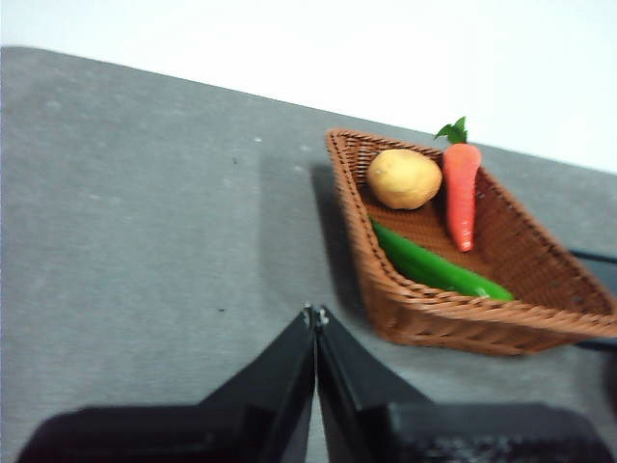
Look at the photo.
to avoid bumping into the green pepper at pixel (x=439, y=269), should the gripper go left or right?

left

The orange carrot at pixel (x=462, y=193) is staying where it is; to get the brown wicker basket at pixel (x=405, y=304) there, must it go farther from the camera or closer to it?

farther

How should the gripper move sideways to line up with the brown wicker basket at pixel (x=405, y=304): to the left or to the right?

right

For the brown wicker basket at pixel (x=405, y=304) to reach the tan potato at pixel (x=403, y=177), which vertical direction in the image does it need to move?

up

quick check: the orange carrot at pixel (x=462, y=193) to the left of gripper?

Nope

